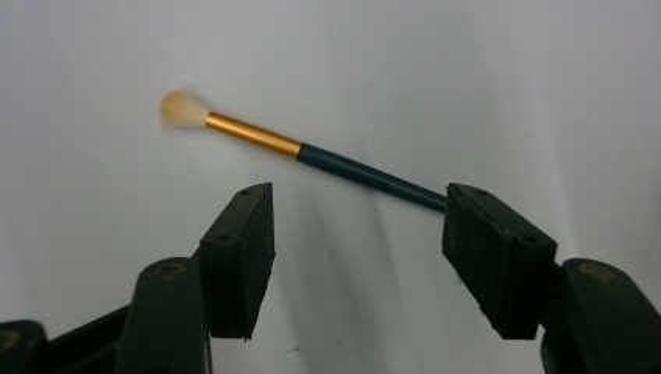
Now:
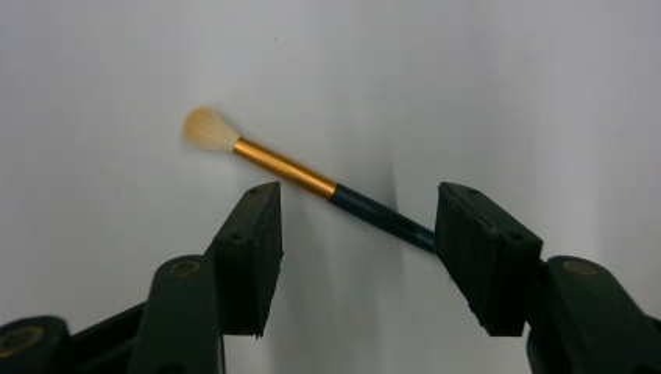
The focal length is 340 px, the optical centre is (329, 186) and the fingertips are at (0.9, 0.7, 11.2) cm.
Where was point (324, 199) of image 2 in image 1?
[292, 158]
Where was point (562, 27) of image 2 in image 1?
out of view
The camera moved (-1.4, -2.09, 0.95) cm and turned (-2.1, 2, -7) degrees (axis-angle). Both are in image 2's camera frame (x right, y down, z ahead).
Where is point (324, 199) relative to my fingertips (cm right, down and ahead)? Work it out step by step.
Same point in image 1: (292, 158)
Lens distortion: small
Corrected for the turn = (292, 158) rotated by (2.1, -2, 7) degrees = (284, 140)
Parallax in y = 140 - 199 = -59 px
Pixels from centre = 140 - 186 = -46 px
Depth = (focal length * move down - pixels from centre * move ahead) / parallax = (340 * (-2.09) - (-46) * 0.95) / (-59) = (-710.6 - (-43.7)) / (-59) = -666.9 / (-59) = 11.3 cm
Right of the camera = (x - centre x) * depth / focal length = (324 - 329) * 11.3 / 340 = -0.2 cm
Down from the camera = (y - centre y) * depth / focal length = (199 - 186) * 11.3 / 340 = 0.4 cm
From the fingertips = (right, down, depth) - fingertips = (-0.2, 0.4, 11.3) - (0.9, 0.7, 11.2) = (-1.1, -0.3, 0.1) cm
If I closed now, would that point be between the fingertips? yes
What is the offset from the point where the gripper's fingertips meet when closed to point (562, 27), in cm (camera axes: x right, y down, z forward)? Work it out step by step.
Same point in image 1: out of view, so can't triangulate
Depth ~ 12.4 cm
Right of the camera = (x - centre x) * depth / focal length = (562 - 329) * 12.4 / 340 = 8.5 cm
Down from the camera = (y - centre y) * depth / focal length = (27 - 186) * 12.4 / 340 = -5.8 cm
From the fingertips = (right, down, depth) - fingertips = (8.5, -5.8, 12.4) - (0.9, 0.7, 11.2) = (7.6, -6.5, 1.2) cm
If I closed now, would that point be between the fingertips? no
